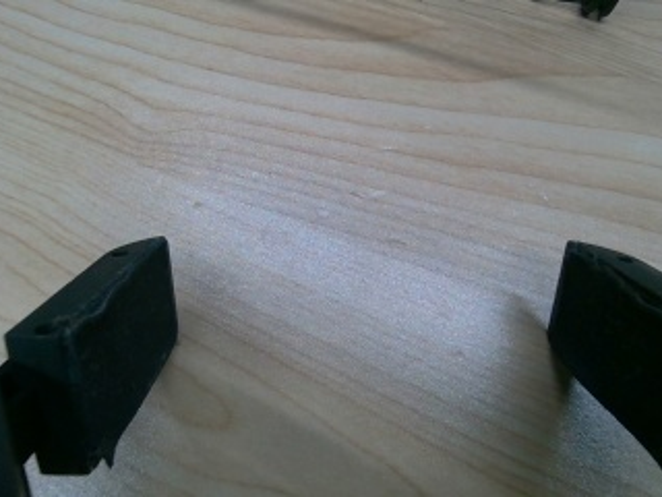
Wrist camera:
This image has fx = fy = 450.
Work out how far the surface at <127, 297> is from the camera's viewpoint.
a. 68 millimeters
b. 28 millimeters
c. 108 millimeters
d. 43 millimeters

a

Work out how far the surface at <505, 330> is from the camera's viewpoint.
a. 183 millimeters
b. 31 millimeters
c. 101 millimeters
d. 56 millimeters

c

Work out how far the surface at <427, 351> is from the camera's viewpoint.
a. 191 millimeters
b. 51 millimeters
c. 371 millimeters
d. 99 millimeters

d

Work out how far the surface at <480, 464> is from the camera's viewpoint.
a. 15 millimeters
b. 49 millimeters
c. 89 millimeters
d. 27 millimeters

c

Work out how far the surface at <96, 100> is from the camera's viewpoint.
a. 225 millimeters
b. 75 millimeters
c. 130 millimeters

c

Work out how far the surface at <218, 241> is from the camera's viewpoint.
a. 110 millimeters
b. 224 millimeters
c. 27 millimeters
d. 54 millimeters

a

